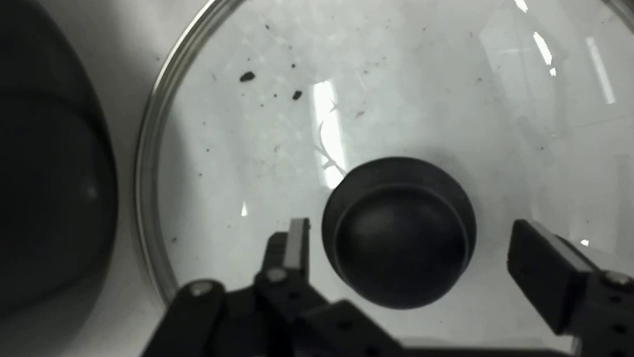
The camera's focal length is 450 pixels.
Seen from the camera, the surface at (x=577, y=300) lies at a depth of 13 cm.
The image puts the surface at (x=588, y=221) at a depth of 20 cm.
The estimated depth of the surface at (x=574, y=236) from the camera is 20 cm.
Seen from the camera, the surface at (x=91, y=157) lies at a depth of 19 cm.
The z-distance from the camera to the surface at (x=562, y=39) is 19 cm.
